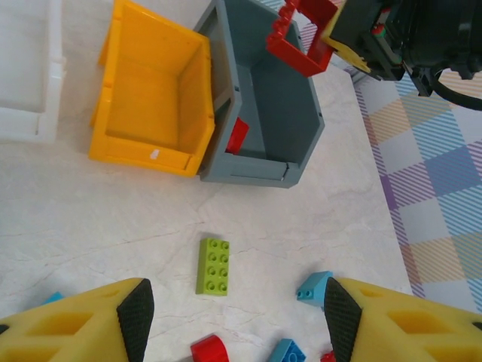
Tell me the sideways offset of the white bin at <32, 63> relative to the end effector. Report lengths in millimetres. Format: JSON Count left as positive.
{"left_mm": 223}
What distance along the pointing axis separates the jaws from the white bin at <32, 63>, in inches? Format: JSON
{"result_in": 10.9}
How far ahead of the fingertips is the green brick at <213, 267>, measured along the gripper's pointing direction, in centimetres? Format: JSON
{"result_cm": 19.4}
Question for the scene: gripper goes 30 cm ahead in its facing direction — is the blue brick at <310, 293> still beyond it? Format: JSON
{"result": false}
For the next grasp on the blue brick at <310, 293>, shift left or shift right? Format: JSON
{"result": "right"}
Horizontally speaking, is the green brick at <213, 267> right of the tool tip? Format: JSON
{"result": false}
